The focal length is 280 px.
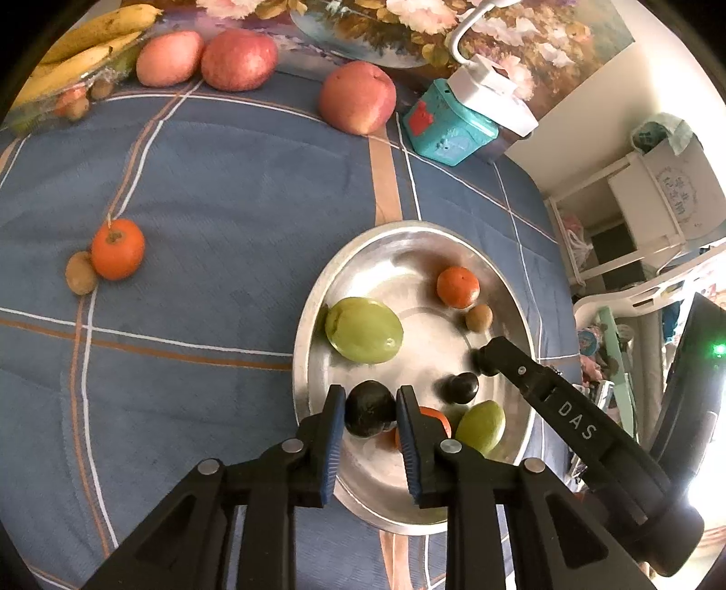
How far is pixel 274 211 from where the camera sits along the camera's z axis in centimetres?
17.3

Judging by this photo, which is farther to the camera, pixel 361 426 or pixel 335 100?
pixel 335 100

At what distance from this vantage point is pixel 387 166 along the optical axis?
0.24 m

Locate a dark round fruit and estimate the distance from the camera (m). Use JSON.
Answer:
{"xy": [368, 407], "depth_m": 0.116}

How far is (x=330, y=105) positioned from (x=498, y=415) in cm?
30.8

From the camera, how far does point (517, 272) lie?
317 mm

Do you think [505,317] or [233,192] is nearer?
[233,192]

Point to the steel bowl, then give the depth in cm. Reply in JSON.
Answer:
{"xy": [313, 298], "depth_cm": 14.6}

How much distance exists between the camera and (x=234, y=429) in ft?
0.45

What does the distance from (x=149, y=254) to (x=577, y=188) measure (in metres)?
0.73

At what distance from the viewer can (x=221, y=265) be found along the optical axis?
6.00 inches

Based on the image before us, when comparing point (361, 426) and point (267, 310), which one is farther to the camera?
point (267, 310)

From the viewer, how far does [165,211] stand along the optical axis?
137mm

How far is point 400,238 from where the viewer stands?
0.19 metres

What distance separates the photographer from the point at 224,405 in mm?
137

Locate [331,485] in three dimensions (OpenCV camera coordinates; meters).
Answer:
(-0.011, 0.051, 0.073)

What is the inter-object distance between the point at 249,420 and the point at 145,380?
0.219 ft

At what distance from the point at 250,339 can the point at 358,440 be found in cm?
9.4

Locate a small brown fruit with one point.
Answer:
[80,273]

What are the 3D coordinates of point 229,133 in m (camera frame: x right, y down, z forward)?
(-0.109, -0.147, 0.166)
